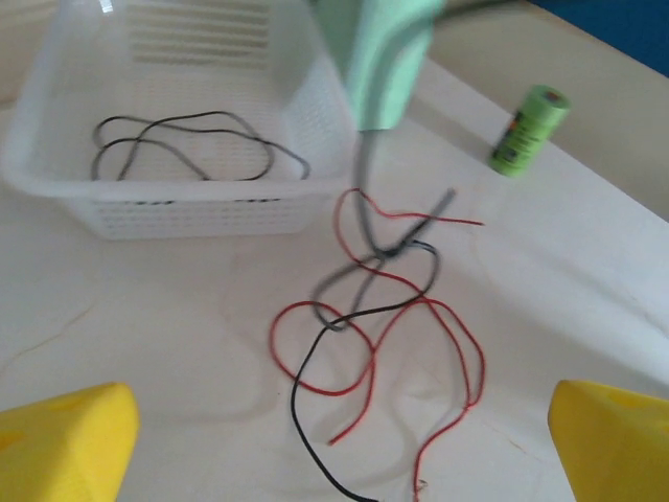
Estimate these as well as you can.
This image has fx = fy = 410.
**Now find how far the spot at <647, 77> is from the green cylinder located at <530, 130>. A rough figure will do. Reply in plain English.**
The actual distance between the green cylinder located at <530, 130> and the spot at <647, 77> is close to 218 millimeters.

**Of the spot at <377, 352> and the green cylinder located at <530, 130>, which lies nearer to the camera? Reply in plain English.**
Of the spot at <377, 352> and the green cylinder located at <530, 130>, nearest the camera position is the spot at <377, 352>.

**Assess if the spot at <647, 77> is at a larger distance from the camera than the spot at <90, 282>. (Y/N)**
Y.

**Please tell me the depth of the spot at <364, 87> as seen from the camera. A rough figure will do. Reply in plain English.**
The spot at <364, 87> lies at roughly 458 millimeters from the camera.

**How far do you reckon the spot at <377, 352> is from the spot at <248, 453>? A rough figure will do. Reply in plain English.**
The actual distance between the spot at <377, 352> and the spot at <248, 453> is close to 131 millimeters.

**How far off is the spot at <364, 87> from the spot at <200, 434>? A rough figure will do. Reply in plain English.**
The distance separating the spot at <200, 434> and the spot at <364, 87> is roughly 378 millimeters.

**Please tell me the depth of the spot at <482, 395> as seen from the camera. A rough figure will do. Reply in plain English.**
In this image, the depth of the spot at <482, 395> is roughly 351 millimeters.

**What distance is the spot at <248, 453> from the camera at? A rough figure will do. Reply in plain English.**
The camera sees the spot at <248, 453> at a depth of 290 millimeters.

